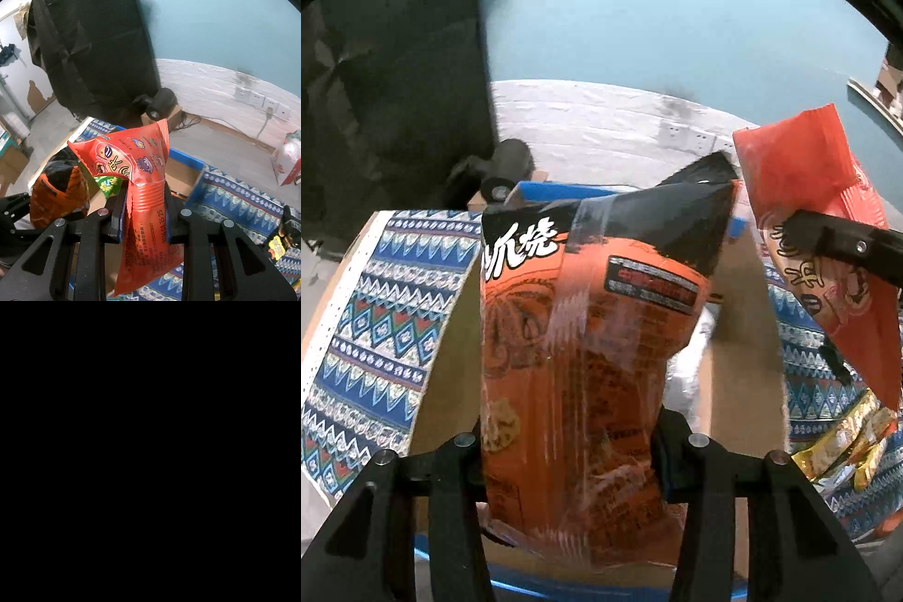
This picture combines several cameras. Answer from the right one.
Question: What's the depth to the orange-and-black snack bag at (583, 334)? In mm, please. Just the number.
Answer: 68

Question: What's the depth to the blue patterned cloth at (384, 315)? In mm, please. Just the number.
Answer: 273

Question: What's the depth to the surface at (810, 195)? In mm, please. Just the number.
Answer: 87

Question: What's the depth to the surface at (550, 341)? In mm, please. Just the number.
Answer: 68

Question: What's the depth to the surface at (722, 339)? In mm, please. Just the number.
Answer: 264

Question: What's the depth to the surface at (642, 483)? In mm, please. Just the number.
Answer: 71

